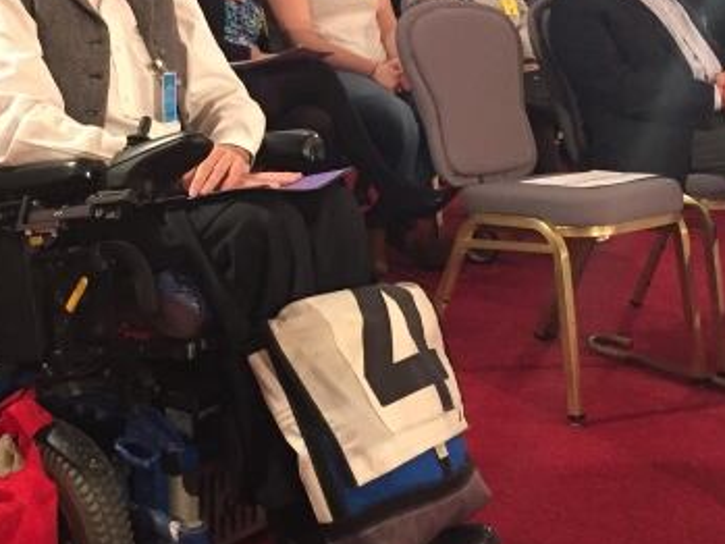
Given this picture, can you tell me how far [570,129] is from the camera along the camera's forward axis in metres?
3.81

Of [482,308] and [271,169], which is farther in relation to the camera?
[482,308]

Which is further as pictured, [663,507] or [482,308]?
[482,308]

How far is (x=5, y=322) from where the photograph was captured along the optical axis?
7.07 ft

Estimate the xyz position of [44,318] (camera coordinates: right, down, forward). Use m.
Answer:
(-0.45, 0.07, 2.13)

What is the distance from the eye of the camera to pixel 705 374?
3.68 meters

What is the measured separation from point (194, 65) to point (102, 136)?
383mm

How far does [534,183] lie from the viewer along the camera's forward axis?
11.4 ft

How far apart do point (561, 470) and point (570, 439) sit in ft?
0.66

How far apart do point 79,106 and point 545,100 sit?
129 inches

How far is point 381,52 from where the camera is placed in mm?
5037

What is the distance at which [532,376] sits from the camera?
374 centimetres

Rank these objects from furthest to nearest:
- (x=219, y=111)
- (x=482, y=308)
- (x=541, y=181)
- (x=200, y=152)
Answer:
(x=482, y=308), (x=541, y=181), (x=219, y=111), (x=200, y=152)

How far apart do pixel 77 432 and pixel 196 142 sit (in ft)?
1.58

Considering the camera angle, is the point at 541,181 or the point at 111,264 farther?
the point at 541,181

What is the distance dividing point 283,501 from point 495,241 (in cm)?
146

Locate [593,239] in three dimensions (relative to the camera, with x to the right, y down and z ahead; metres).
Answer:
(0.51, -0.07, 3.46)

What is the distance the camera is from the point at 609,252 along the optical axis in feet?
16.9

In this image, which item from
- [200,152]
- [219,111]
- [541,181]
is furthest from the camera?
[541,181]

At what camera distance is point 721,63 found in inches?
166

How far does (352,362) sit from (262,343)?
126 millimetres

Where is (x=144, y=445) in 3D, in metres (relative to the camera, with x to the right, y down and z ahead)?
(-0.31, 0.25, 2.17)

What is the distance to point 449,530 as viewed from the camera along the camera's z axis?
219 centimetres
